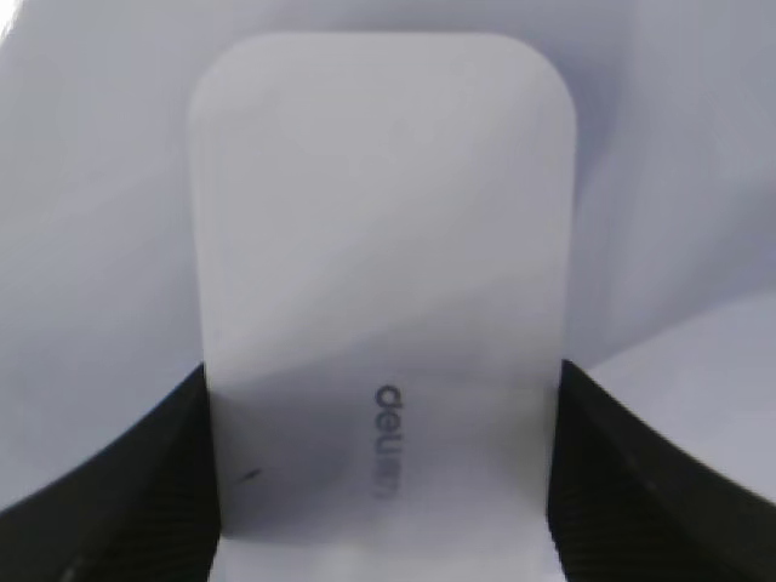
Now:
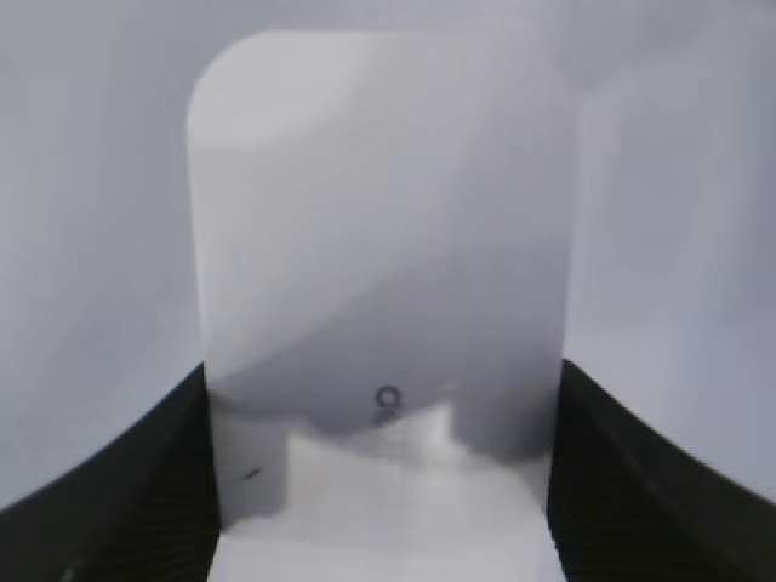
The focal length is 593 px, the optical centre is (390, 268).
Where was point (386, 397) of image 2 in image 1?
moved
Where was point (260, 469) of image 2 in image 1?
moved
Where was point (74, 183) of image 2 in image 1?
[322, 16]
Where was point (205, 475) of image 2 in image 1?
on the gripper
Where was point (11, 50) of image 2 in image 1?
out of view
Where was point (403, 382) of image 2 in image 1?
moved
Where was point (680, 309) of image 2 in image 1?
out of view
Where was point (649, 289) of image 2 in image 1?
out of view
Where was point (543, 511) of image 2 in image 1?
moved
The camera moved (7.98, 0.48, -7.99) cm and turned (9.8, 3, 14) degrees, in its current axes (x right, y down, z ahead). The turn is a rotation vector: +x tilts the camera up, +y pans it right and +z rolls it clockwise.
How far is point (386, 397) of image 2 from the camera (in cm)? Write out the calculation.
In image 1: it moved, so can't triangulate
Depth by eye ≈ 10.2 cm
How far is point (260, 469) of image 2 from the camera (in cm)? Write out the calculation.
In image 1: it moved, so can't triangulate
Depth by eye ≈ 10.6 cm
